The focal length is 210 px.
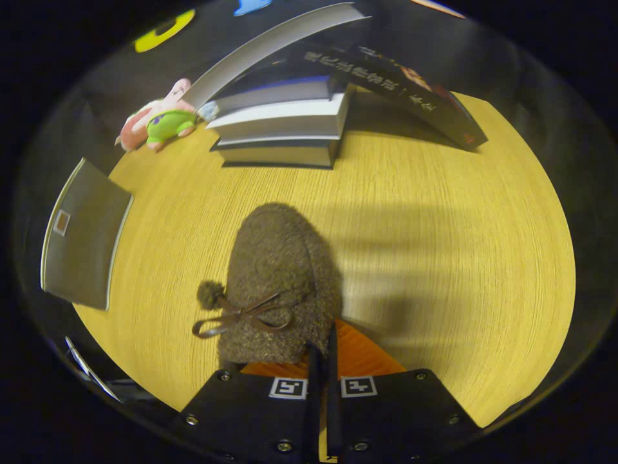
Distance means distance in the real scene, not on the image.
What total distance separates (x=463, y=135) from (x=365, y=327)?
290 mm

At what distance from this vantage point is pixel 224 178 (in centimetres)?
27.0

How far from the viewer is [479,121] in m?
0.258

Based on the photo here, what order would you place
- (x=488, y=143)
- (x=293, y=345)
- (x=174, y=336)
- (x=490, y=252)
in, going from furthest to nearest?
(x=488, y=143) > (x=174, y=336) > (x=490, y=252) > (x=293, y=345)

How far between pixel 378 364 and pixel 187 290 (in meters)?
0.211

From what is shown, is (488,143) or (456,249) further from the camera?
(488,143)

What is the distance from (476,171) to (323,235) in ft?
0.746

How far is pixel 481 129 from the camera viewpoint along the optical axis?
0.178 meters

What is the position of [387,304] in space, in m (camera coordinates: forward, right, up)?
(0.159, 0.065, -0.070)

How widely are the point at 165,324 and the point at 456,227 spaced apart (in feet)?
1.153

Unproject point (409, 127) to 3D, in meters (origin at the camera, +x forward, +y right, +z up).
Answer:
(0.259, 0.149, 0.187)

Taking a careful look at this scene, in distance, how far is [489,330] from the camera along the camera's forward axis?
0.394ft

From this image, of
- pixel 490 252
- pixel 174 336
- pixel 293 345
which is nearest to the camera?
pixel 293 345

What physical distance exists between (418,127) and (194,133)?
452 mm

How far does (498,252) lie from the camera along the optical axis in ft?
0.502

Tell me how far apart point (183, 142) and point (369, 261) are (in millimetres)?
470

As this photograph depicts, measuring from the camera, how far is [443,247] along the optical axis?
6.71 inches

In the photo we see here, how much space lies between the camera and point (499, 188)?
18.6cm

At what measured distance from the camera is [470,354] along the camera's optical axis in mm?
115

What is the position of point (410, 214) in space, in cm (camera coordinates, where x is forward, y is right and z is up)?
(19.3, 10.0, 2.0)

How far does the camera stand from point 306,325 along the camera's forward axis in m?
0.108

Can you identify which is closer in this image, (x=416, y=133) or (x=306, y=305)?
(x=306, y=305)
